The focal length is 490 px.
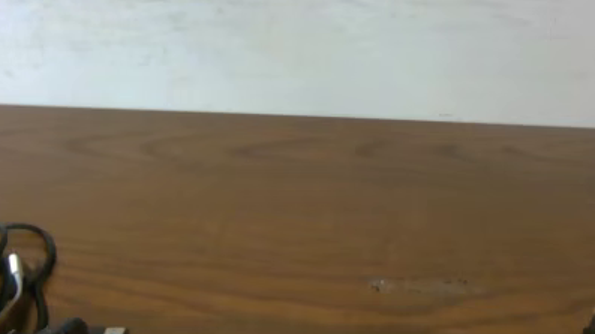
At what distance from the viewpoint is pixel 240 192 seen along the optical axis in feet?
1.526

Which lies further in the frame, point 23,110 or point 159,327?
point 23,110

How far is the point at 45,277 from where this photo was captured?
36.6 cm

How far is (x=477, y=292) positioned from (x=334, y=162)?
0.218 m

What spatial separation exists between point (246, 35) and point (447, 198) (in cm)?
30.6

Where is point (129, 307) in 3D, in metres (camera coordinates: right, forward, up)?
(-0.115, 0.336, -0.097)

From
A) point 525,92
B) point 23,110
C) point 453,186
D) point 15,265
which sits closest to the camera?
point 15,265

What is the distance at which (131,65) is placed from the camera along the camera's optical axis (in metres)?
0.626

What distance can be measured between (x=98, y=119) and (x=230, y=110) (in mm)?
163

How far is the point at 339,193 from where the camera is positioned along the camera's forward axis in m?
0.457

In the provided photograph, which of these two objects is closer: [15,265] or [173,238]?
[15,265]

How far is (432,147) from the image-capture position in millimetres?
536

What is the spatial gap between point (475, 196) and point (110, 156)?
38.1 cm

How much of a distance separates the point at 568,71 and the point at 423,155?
20.5cm

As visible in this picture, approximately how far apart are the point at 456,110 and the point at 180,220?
1.172 feet

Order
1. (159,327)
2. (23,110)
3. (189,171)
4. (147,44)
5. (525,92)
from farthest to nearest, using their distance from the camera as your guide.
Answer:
(23,110), (147,44), (525,92), (189,171), (159,327)

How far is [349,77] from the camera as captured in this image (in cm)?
59.0

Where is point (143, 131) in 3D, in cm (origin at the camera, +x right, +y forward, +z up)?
(-18.1, 59.0, 4.2)

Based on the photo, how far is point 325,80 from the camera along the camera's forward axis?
1.957 ft

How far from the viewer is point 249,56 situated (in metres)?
0.597

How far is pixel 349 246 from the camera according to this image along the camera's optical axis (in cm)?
38.8

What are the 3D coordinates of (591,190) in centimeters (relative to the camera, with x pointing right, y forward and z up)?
(28.2, 44.7, -2.3)

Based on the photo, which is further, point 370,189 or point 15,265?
point 370,189
